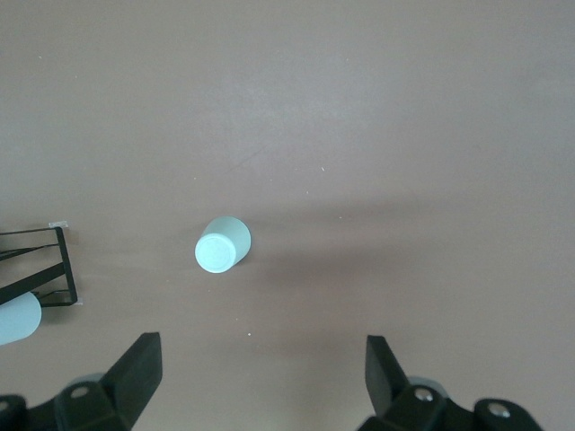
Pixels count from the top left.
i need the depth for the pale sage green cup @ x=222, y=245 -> 46.6 centimeters.
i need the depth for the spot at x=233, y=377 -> 59.9 centimeters.
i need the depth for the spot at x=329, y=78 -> 50.8 centimeters.
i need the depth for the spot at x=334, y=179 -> 53.4 centimeters.
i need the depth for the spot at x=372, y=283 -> 56.2 centimeters.
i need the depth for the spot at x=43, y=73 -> 51.8 centimeters.
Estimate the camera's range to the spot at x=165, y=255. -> 56.4 centimeters.
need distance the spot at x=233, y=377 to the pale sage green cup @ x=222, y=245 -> 27.4 centimeters.
